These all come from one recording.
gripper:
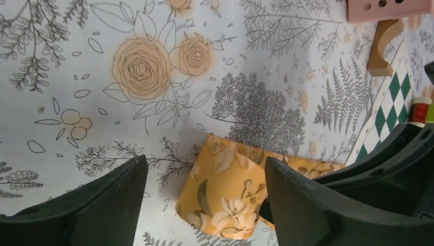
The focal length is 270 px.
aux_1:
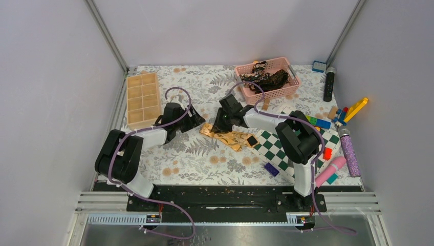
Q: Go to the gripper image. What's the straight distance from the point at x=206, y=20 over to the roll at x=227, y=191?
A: ~122 millimeters
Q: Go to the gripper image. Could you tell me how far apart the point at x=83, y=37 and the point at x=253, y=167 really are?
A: ~124 millimeters
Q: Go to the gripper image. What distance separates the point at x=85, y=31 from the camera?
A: ~144 millimeters
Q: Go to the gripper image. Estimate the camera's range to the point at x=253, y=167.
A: ~168 millimeters
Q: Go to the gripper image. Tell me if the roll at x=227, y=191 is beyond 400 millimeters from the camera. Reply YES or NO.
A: NO
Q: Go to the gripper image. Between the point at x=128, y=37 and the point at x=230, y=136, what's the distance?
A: ~108 millimeters
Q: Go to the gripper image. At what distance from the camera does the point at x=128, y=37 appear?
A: ~159 millimeters
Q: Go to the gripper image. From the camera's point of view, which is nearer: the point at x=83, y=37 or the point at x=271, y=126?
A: the point at x=83, y=37
